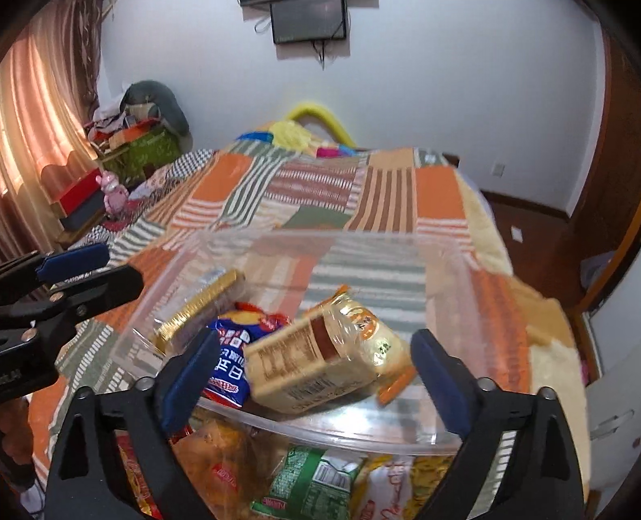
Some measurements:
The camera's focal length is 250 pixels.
The straight-line distance between the surface at (394,474) and the beige cellophane-wrapped biscuit pack @ (322,361) is 8.6 cm.
In the depth comparison of the beige cellophane-wrapped biscuit pack @ (322,361) and the surface at (233,327), the closer one is the beige cellophane-wrapped biscuit pack @ (322,361).
Along the camera's viewing axis, the surface at (394,474) is 10.1 cm out.
The surface at (362,95) sits 118.3 cm from the camera.
